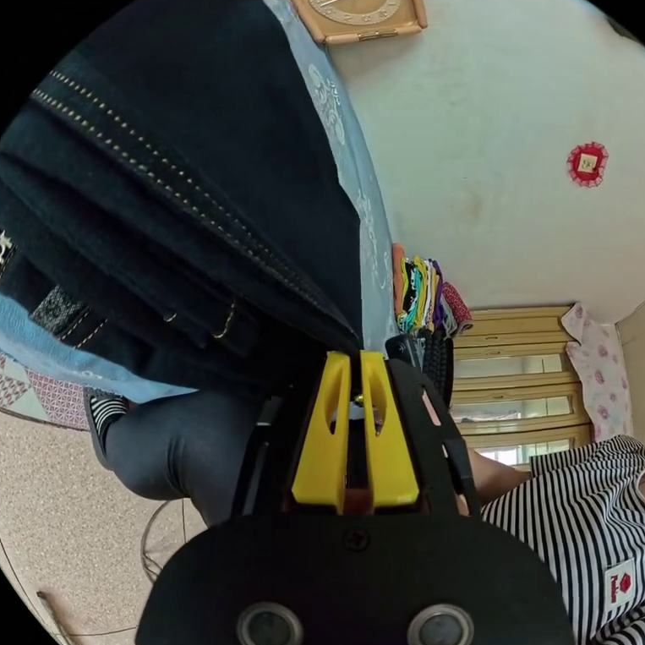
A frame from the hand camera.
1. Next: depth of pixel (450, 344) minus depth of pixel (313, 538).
36.6 in
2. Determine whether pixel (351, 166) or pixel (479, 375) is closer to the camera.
pixel (351, 166)
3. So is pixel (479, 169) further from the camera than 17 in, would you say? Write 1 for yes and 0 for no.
1
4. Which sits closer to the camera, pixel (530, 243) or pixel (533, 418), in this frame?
pixel (530, 243)
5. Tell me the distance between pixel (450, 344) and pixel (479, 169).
32.5 in
